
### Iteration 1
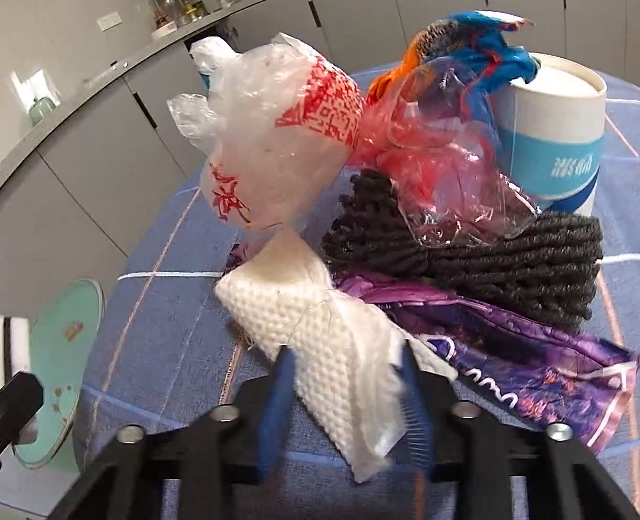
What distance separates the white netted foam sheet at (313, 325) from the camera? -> Somewhere near 0.113 m.
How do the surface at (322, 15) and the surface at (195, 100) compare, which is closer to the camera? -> The nearer one is the surface at (195, 100).
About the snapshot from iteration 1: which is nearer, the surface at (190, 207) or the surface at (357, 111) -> The surface at (357, 111) is nearer.

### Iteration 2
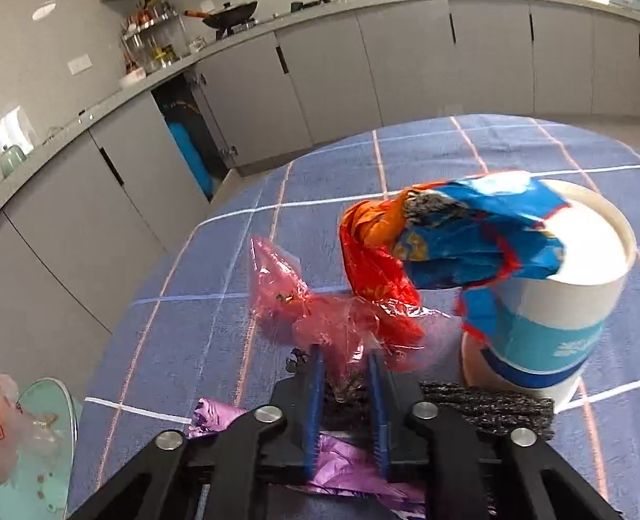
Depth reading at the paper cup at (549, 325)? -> Depth: 0.075 m.
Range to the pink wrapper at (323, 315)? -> Its depth is about 0.137 m.

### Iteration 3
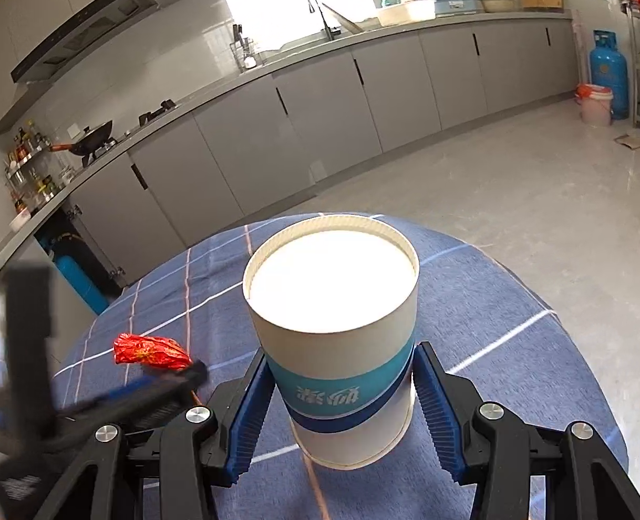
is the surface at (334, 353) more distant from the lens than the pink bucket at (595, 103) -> no
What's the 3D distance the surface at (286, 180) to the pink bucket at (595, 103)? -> Roughly 2.116 m in a straight line.
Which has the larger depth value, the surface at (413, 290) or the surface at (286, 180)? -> The surface at (286, 180) is further away.

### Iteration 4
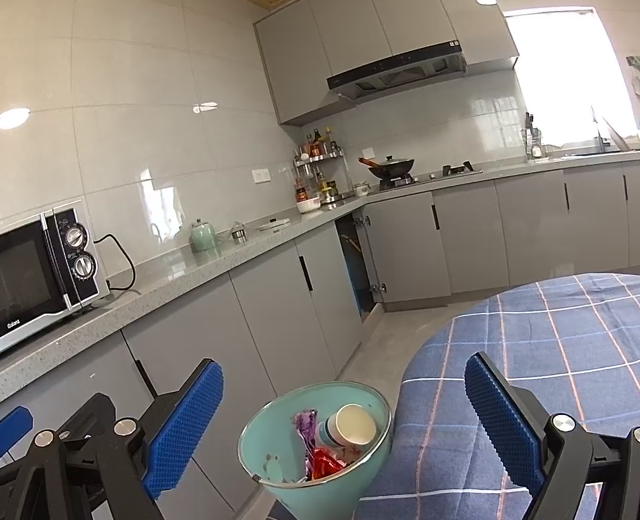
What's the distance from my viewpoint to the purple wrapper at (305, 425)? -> Roughly 0.479 m from the viewpoint.
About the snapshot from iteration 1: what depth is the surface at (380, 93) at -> It's roughly 0.110 m from the lens.
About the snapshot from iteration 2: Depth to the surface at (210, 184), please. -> 1.605 m from the camera.
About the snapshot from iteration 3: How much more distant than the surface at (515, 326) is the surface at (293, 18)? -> It's 1.508 m deeper.
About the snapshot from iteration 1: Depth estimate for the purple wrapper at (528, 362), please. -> 0.100 m from the camera.
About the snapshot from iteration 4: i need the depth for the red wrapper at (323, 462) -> Maybe 0.414 m.
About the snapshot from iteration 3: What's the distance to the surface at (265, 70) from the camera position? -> I'd estimate 1.350 m.
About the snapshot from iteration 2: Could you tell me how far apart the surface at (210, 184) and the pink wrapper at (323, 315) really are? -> ~1.631 m
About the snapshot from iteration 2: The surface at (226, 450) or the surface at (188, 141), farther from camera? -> I think the surface at (188, 141).
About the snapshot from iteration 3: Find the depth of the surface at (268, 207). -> 1.757 m.
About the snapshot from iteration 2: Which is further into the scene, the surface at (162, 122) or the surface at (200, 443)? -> That's the surface at (162, 122).
